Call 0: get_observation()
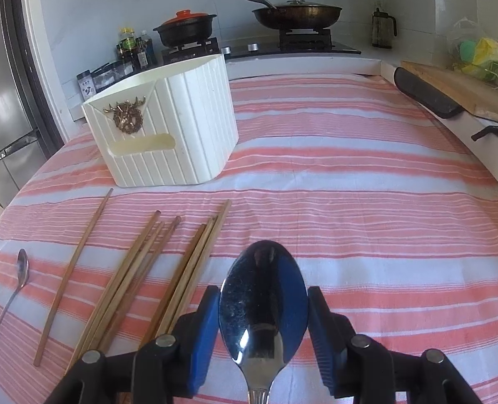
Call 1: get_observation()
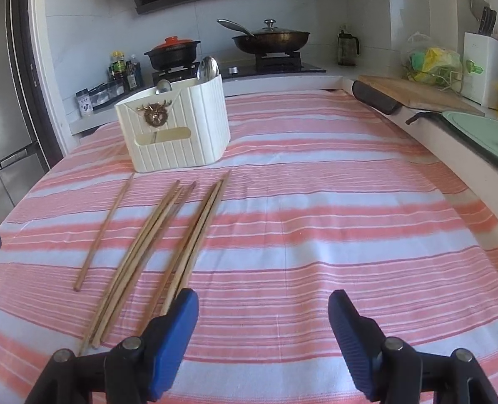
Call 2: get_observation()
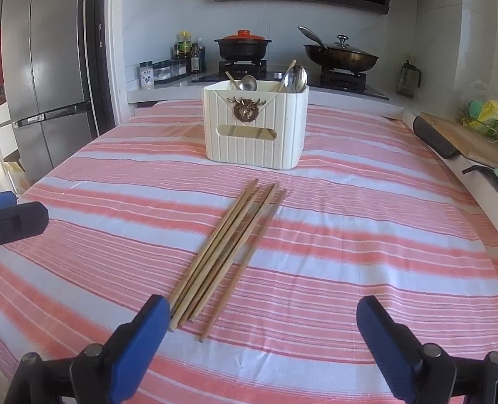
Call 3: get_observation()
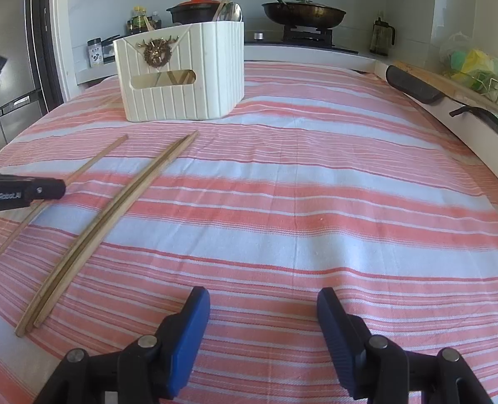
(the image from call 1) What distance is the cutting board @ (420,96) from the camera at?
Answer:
406 millimeters
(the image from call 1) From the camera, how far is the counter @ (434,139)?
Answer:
316 millimeters
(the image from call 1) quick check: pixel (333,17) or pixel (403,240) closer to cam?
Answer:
pixel (403,240)
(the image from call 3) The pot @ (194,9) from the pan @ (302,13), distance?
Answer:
401 millimeters
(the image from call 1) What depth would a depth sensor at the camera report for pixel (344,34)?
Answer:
984 millimeters
